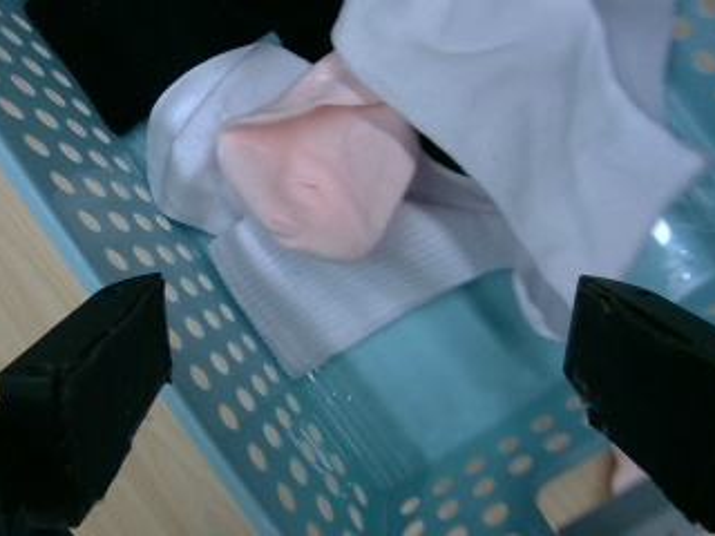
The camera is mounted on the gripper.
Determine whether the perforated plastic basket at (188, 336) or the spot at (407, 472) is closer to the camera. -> the perforated plastic basket at (188, 336)
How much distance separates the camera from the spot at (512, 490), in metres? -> 0.167 metres
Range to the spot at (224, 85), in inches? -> 7.6 inches
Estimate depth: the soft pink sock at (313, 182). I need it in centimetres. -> 18.2 centimetres
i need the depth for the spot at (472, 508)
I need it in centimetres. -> 17.0 centimetres
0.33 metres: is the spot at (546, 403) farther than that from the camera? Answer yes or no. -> no
